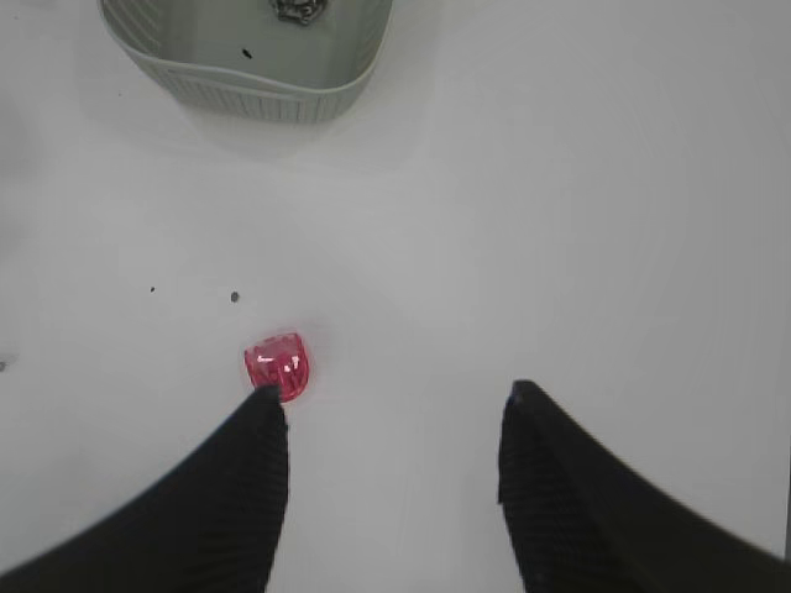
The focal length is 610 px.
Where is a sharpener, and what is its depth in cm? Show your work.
Position in the image: (278, 366)
Edges: (269, 337), (290, 400)
Apparent size = sqrt((290 - 269)**2 + (400 - 337)**2) = 66 px
True size ~ 4.1 cm
Depth = focal length * true size / apparent size = 610 * 4.1 / 66 = 37.9 cm
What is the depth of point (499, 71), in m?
0.44
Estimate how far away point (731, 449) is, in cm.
43.5
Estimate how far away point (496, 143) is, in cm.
43.2
